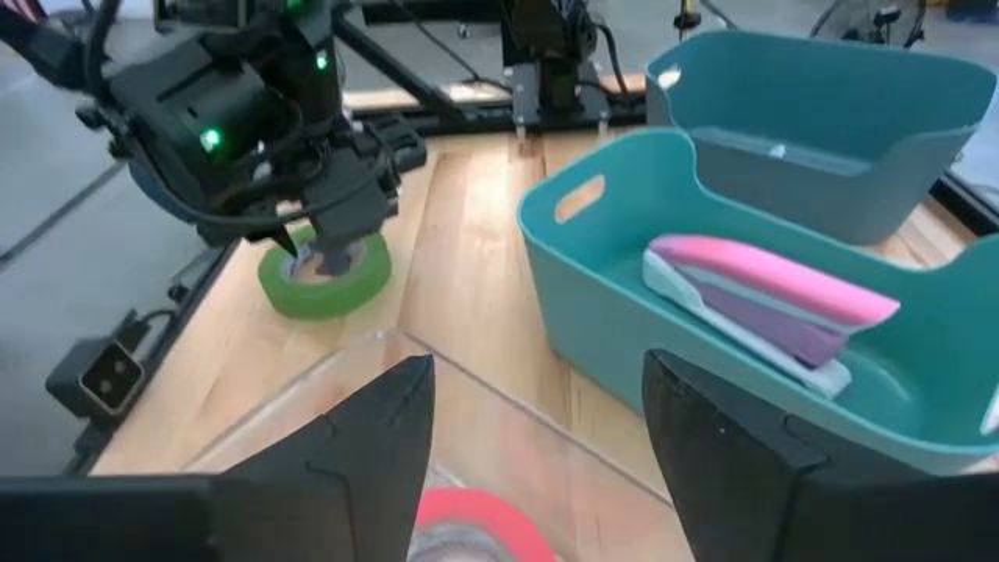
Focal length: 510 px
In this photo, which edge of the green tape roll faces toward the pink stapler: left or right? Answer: Right.
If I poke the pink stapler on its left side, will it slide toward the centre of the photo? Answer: No.
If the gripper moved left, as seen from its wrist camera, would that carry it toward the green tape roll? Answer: Yes.
